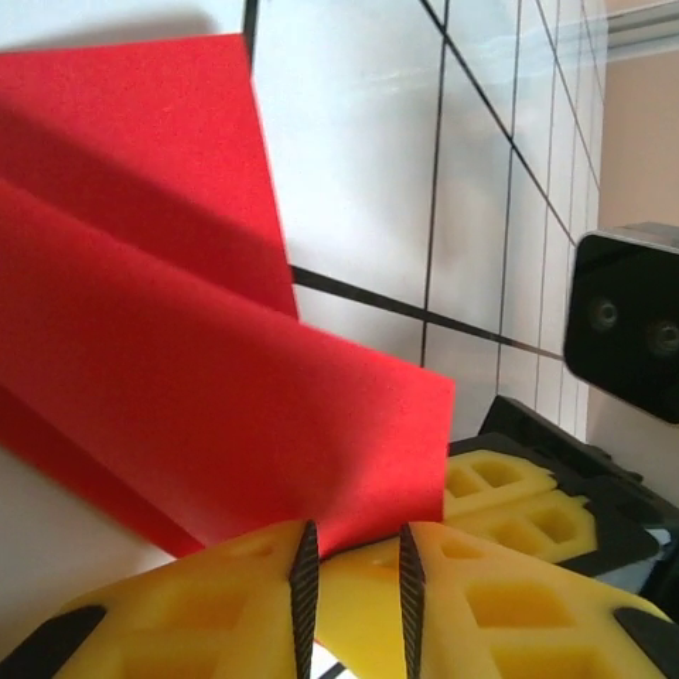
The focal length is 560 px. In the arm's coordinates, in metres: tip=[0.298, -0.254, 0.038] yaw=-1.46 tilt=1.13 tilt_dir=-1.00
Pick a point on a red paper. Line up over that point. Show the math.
Red paper: at (96, 276)
Spot straight below the gripper: (223, 517)
Gap right in the image ≈ -0.030 m
Gap up in the image ≈ 0.044 m
Image right, in the arm's axes = (cos(yaw), sin(yaw)) = (cos(-1.46), sin(-1.46)) = (0.111, -0.994)
Image up, in the arm's axes = (-sin(yaw), cos(yaw)) = (0.994, 0.111)
Move = gap right × image right + gap up × image up = -0.030 × (0.111, -0.994) + 0.044 × (0.994, 0.111) = (0.040, 0.035) m
New position = tip + move = (0.298, -0.254) + (0.040, 0.035) = (0.338, -0.219) m
Distance to move = √(0.040² + 0.035²) = 0.053 m
Lined up before moving (within 0.02 m)? 0.053 ≥ 0.02, so no
